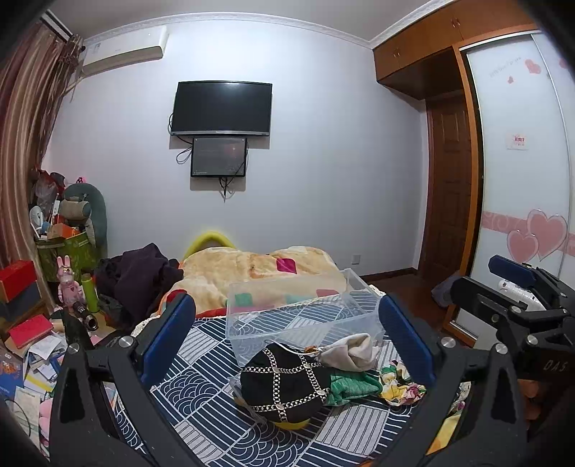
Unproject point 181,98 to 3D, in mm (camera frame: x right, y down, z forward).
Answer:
(-770, -967, 1255)

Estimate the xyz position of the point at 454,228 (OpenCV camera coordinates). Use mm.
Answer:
(1610, -38, 1688)

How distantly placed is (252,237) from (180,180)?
0.707 m

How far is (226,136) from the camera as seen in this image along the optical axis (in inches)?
56.06

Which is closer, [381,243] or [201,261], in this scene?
[201,261]

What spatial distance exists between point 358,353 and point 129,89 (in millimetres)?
2084

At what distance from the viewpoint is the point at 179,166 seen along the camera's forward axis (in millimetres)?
1426

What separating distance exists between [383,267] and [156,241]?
2151 millimetres

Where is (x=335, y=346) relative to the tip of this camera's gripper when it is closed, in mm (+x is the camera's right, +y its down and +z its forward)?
(58, 104, 109)

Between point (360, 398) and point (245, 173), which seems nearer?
point (360, 398)

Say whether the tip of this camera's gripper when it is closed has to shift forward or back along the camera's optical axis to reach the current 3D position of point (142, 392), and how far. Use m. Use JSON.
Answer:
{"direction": "back", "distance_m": 0.090}

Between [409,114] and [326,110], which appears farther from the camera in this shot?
[409,114]

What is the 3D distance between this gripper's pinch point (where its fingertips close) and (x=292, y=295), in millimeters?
334

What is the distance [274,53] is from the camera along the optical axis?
1.407 metres

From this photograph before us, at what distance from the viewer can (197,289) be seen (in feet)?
2.309

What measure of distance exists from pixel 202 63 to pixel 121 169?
1043mm

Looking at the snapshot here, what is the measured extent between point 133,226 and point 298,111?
5.171ft

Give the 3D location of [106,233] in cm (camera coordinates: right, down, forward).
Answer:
(-138.8, 0.9, 127.2)

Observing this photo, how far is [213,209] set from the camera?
156.7 centimetres

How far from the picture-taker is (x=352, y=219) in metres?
1.913

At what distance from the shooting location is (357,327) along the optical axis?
0.308m

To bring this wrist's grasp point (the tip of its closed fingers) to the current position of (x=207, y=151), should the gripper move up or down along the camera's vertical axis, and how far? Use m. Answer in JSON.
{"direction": "up", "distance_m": 0.598}

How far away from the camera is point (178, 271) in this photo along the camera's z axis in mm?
757

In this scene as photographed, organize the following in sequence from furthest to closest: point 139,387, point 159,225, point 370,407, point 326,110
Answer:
1. point 326,110
2. point 159,225
3. point 370,407
4. point 139,387

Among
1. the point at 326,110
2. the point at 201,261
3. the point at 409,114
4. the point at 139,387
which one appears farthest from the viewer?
the point at 409,114

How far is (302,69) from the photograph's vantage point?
150.2 cm

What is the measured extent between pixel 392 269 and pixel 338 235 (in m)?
0.854
